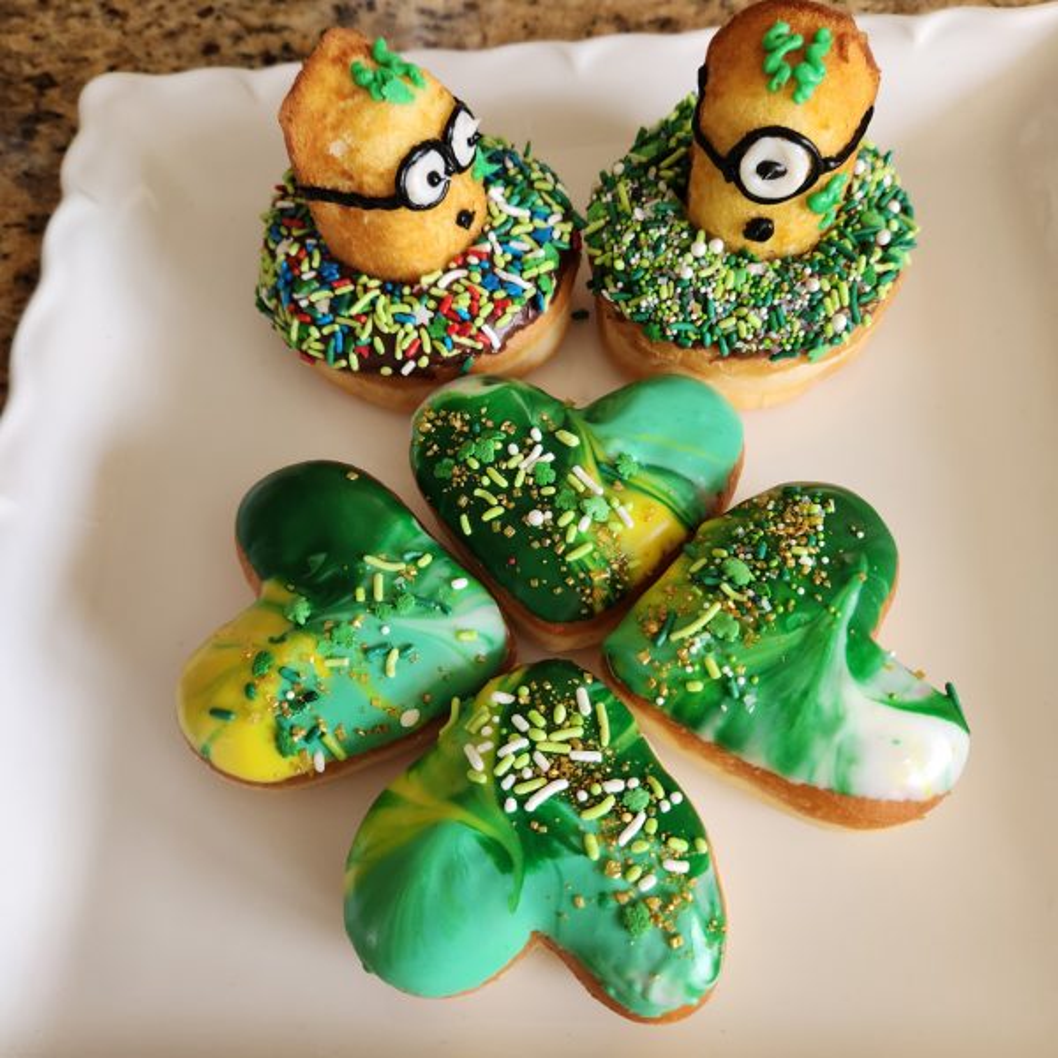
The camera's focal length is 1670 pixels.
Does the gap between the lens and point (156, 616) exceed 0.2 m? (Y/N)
Y

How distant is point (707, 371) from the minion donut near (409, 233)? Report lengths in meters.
They're about 0.087 m apart.

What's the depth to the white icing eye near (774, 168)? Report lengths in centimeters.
Roughly 41.3 cm from the viewpoint.

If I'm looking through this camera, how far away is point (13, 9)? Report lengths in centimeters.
Close to 56.2 cm.

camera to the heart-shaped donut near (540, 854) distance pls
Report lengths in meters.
Somewhere near 0.386 m.

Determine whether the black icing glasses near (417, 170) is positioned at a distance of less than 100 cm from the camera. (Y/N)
Y

